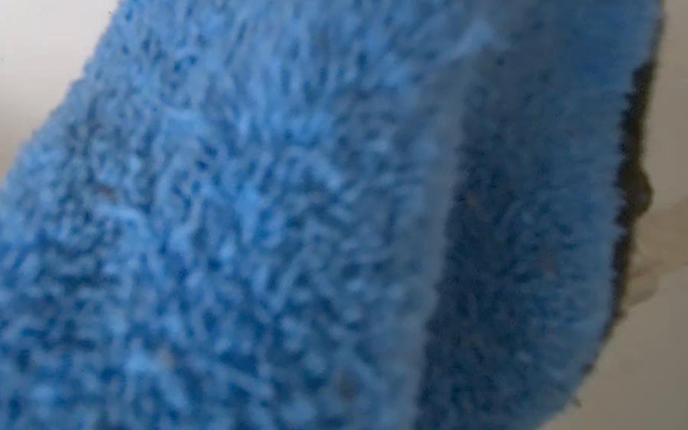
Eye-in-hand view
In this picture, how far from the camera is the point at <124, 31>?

~5.8 cm

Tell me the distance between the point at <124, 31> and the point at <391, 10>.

~3.1 cm

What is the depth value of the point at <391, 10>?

~5.3 cm

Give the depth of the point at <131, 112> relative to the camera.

~5.3 cm

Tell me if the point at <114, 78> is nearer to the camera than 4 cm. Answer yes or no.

No

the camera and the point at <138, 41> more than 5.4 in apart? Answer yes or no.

No

